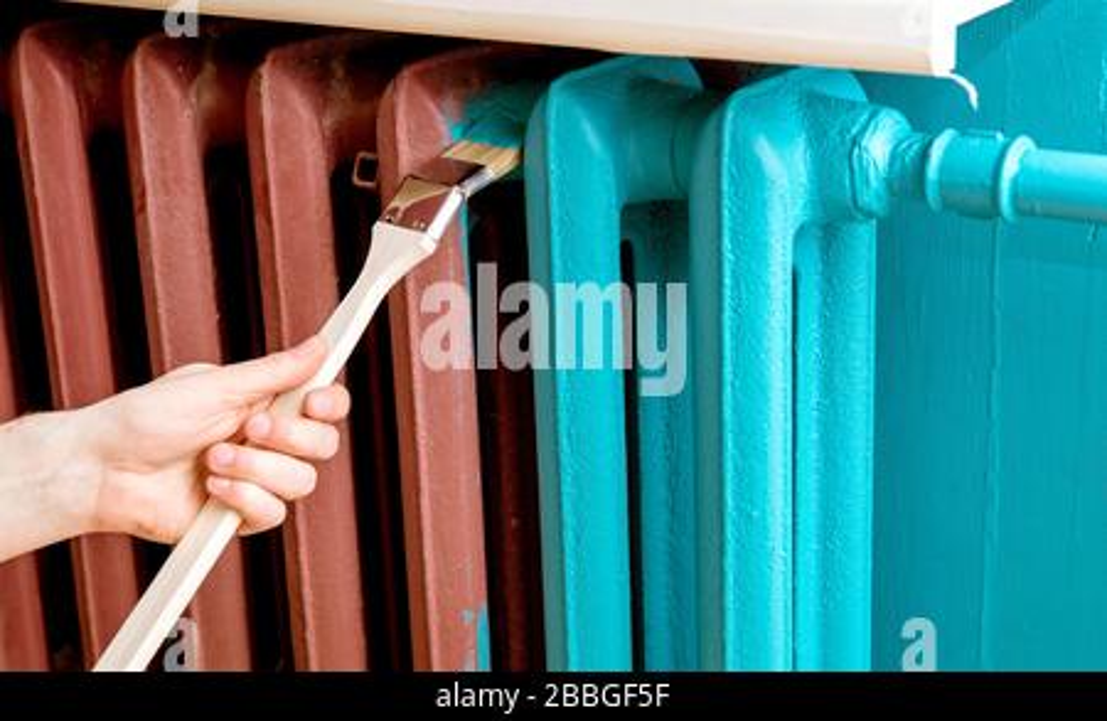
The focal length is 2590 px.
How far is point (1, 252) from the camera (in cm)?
136.2
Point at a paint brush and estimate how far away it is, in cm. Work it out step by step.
Pixel: (340, 335)
Endpoints: (114, 670), (507, 119)
Span in pixels = sqrt((507 - 114)^2 + (670 - 119)^2) = 677 px
Real span ≈ 28.8 cm
Depth = focal length * real span / span in pixels = 2590 * 28.8 / 677 = 110.2 cm
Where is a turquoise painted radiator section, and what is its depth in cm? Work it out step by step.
Pixel: (739, 370)
Endpoints: (690, 65), (719, 665)
Span in pixels = sqrt((719 - 690)^2 + (665 - 65)^2) = 601 px
Real span ≈ 26.6 cm
Depth = focal length * real span / span in pixels = 2590 * 26.6 / 601 = 114.6 cm
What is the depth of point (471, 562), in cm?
122.0
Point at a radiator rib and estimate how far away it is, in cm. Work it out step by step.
Pixel: (77, 259)
Endpoints: (62, 23), (107, 643)
Span in pixels = sqrt((107 - 62)^2 + (643 - 23)^2) = 622 px
Real span ≈ 30.8 cm
Depth = focal length * real span / span in pixels = 2590 * 30.8 / 622 = 128.3 cm
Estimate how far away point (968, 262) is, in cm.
117.2
